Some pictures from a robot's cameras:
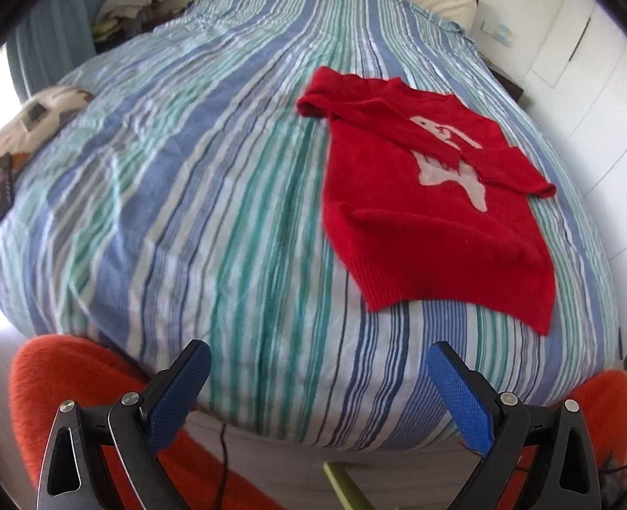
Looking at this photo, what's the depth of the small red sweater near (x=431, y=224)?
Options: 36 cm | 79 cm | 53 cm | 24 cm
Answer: 24 cm
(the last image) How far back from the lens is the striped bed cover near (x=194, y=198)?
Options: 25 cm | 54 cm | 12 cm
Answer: 25 cm
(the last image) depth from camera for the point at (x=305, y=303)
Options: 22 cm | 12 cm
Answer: 22 cm
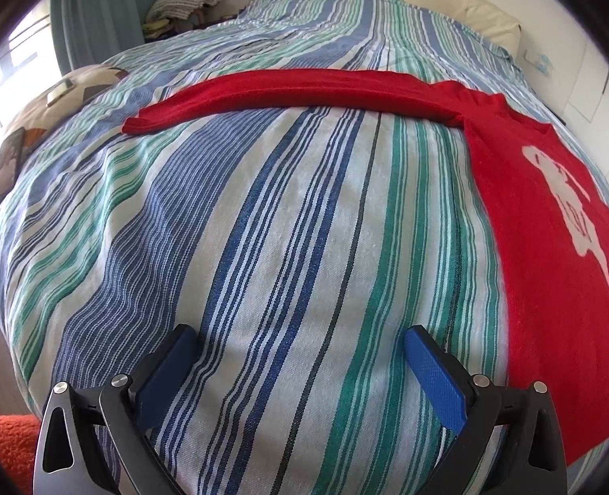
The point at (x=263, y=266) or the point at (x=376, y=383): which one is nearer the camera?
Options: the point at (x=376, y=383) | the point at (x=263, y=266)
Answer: the point at (x=376, y=383)
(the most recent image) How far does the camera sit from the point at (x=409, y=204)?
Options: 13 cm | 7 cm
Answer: 13 cm
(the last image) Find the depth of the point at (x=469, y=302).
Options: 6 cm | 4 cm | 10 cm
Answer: 10 cm
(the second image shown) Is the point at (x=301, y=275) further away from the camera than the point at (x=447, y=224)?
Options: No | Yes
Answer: No
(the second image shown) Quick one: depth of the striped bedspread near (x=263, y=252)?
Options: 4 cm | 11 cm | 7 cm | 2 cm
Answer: 11 cm
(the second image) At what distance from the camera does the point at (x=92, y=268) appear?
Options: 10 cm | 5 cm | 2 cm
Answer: 10 cm
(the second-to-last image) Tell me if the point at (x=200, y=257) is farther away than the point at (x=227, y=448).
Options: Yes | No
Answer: No
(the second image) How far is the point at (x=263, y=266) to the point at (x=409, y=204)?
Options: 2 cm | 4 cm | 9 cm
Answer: 9 cm
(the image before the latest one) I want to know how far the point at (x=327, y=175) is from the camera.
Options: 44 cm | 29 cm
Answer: 29 cm
